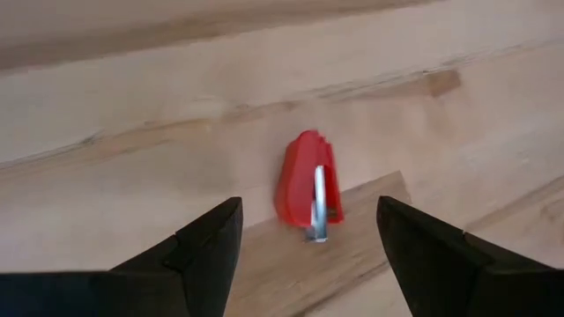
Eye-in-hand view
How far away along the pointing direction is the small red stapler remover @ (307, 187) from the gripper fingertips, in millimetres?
9 millimetres
